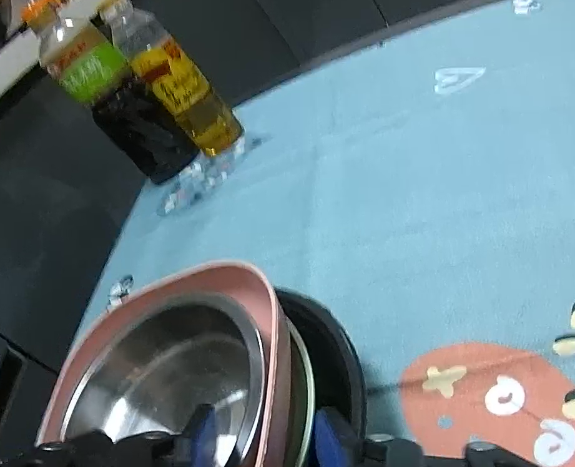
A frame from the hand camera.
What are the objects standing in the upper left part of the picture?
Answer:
Two bottles.
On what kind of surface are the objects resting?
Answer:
A light blue patterned cloth.
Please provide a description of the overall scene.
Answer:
A stack of nested bowls, including a pink one and a shiny metallic one, is seen close up at the lower left. Two bottles stand at the upper left on a light blue cloth decorated with pale shapes and an orange-red patch. Dark parts, probably belonging to the gripper, are visible along the bottom edge.
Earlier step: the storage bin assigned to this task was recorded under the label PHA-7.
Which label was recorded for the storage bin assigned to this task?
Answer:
The storage bin was recorded under the label PHA-7.
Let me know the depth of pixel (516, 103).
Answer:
about 0.306 m
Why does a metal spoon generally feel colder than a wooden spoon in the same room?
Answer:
Metal conducts heat away from the hand more quickly than wood does.
